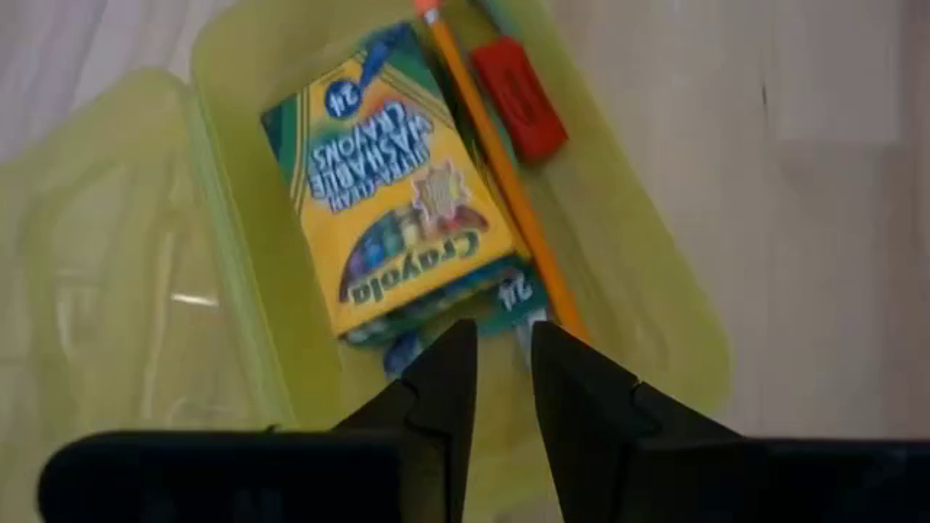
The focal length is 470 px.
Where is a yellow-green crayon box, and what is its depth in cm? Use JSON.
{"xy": [401, 220], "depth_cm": 16.5}
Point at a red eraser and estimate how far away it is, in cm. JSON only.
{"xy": [534, 125], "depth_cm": 17.9}
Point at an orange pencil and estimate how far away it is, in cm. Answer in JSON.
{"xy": [472, 103], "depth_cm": 16.7}
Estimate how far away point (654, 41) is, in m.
0.20
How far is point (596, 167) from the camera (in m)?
0.19
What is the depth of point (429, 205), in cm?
16.3
